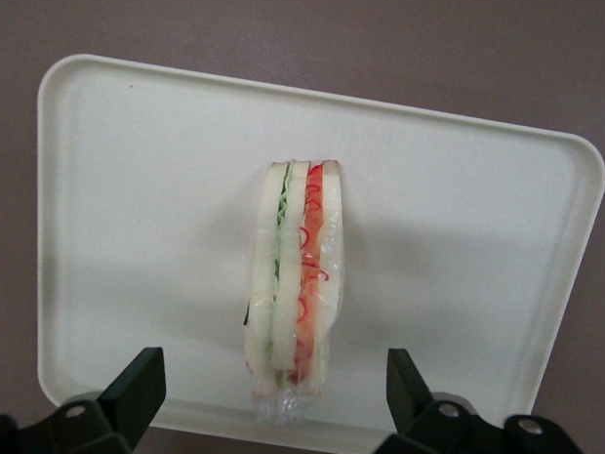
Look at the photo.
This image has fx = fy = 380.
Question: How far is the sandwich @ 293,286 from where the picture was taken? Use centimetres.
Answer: About 20.4 centimetres from the camera.

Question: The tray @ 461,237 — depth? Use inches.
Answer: Roughly 10.6 inches.

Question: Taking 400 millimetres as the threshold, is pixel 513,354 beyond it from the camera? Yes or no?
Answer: no

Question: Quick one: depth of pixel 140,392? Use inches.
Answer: That's 5.0 inches.

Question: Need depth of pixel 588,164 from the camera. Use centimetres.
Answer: 25.5 centimetres, roughly.

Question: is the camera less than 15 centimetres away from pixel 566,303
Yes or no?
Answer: no

